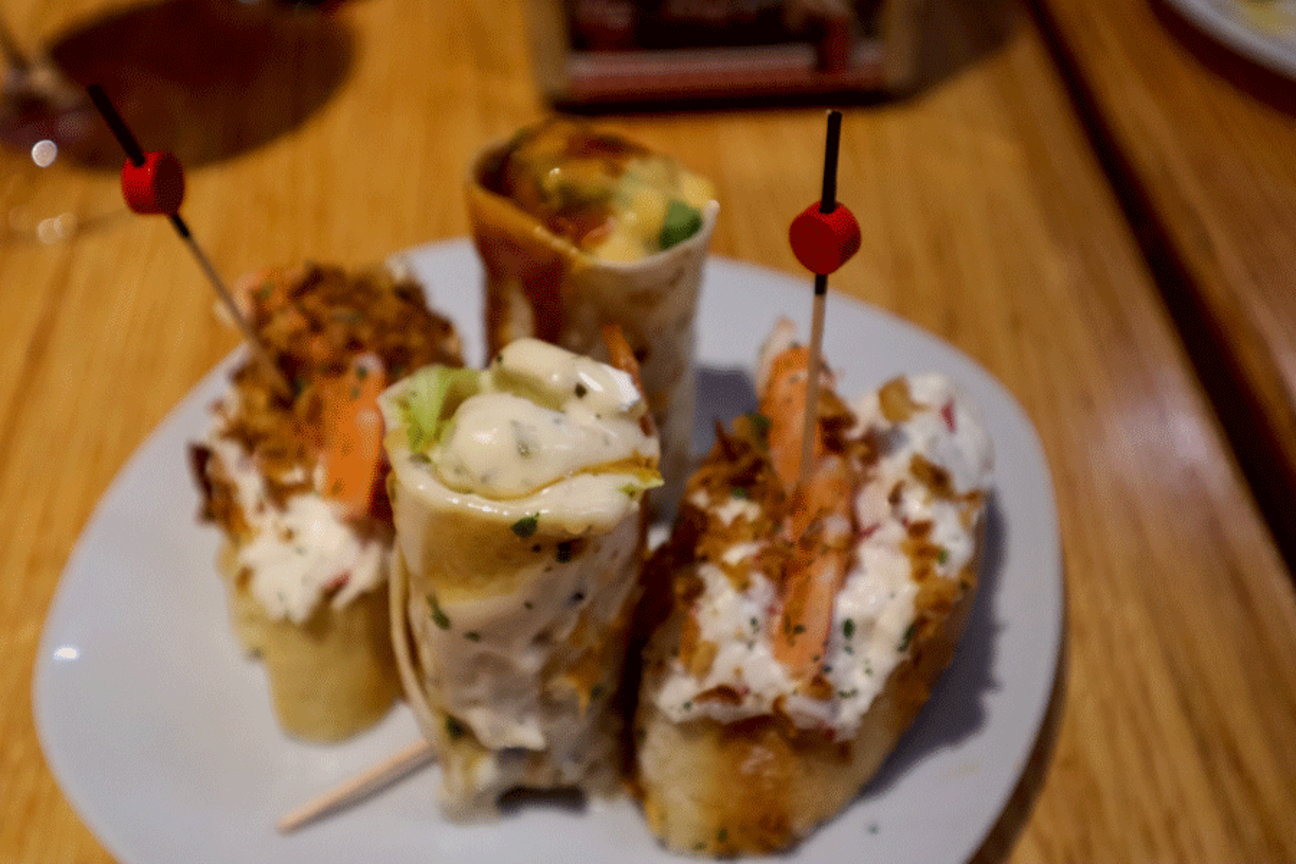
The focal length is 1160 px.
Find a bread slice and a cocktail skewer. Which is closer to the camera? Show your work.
Bread slice: pixel (874, 631), depth ≈ 20.9 cm
Cocktail skewer: pixel (822, 258), depth ≈ 18.6 cm
Compare the depths: 18.6 < 20.9
Closer: cocktail skewer
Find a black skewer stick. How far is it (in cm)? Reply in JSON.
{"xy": [818, 303], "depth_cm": 19.8}
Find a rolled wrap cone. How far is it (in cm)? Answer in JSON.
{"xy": [513, 628], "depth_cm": 19.8}
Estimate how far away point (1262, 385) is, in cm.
28.3
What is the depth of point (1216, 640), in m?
0.247
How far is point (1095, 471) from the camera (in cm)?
28.0
